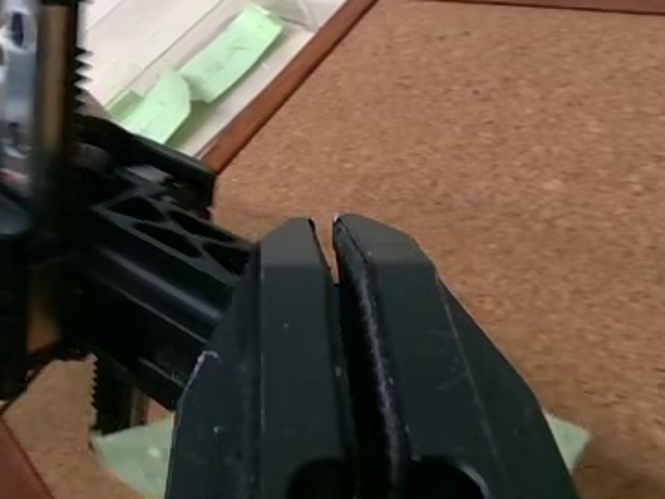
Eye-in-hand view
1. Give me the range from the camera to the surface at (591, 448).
Somewhere near 0.179 metres.
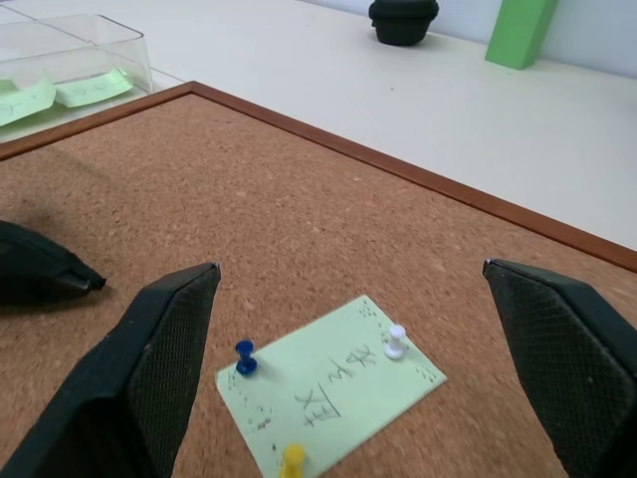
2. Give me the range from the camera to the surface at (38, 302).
Somewhere near 0.160 metres.
